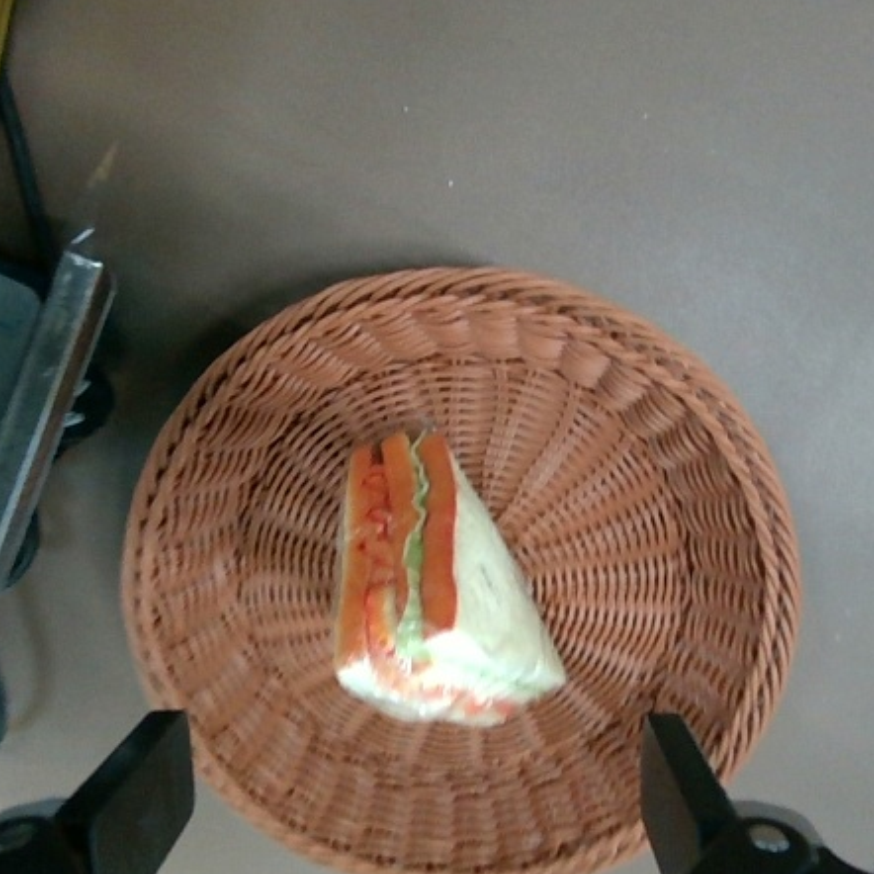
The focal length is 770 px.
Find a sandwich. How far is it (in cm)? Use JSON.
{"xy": [434, 588], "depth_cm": 26.1}
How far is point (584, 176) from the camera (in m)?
0.335
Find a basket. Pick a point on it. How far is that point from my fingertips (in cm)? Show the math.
Where the fingertips would meet: at (423, 724), depth ≈ 16.3 cm
Basket: at (675, 528), depth ≈ 36.2 cm
Forward = object depth − fingertip depth = 36.2 − 16.3 = 19.9 cm
Right of the fingertips ≈ 10.4 cm
Down from the fingertips ≈ -2.9 cm
Distance = √(forward² + right² + down²) = √(19.9² + 10.4² + (-2.9)²) = 22.6 cm
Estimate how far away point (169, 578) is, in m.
0.342
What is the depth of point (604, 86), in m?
0.326
